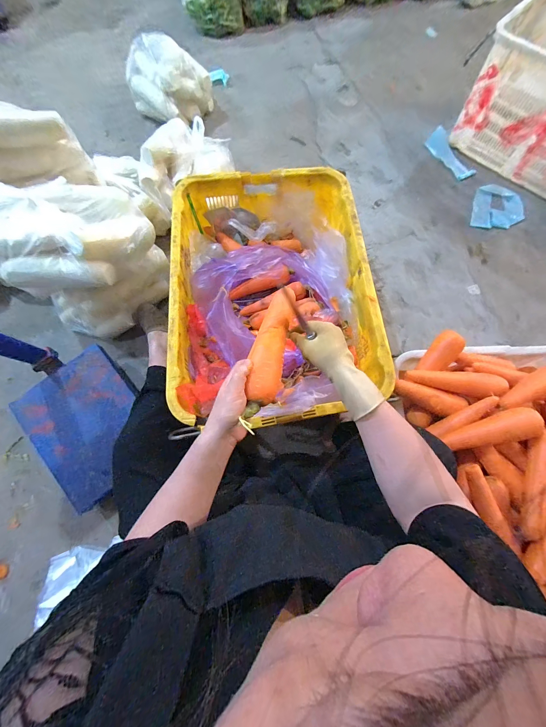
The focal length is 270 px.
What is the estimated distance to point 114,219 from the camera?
72.6 cm

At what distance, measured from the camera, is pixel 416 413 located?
23.16 inches

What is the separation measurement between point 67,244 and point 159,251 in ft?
0.884

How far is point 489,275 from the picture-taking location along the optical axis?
966mm

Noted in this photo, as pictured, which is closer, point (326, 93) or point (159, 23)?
point (326, 93)

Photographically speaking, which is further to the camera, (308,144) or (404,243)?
(308,144)

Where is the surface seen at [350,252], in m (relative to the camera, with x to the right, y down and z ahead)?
(0.201, -0.289, 0.695)

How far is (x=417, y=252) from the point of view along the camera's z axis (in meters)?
1.005

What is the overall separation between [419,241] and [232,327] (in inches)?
34.19

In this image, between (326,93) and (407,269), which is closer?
(407,269)

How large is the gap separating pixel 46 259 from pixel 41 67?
1.096m

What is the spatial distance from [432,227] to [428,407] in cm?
81.4

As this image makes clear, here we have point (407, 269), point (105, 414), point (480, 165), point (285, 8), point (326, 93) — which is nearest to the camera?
point (105, 414)

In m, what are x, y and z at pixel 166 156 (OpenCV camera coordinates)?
(-0.354, -0.686, 0.888)

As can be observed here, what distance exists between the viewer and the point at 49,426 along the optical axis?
2.460 feet

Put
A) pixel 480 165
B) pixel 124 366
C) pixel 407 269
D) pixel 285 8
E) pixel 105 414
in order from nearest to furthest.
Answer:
pixel 105 414, pixel 124 366, pixel 407 269, pixel 480 165, pixel 285 8

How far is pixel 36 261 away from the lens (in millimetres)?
690

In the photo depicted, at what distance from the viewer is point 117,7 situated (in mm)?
1443

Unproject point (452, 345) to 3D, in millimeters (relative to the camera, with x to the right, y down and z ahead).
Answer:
(396, -40, 591)

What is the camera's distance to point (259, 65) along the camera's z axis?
4.164 feet

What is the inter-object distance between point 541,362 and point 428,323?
0.328 metres

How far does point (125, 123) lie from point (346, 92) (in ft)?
3.388

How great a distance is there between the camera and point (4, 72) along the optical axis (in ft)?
3.424
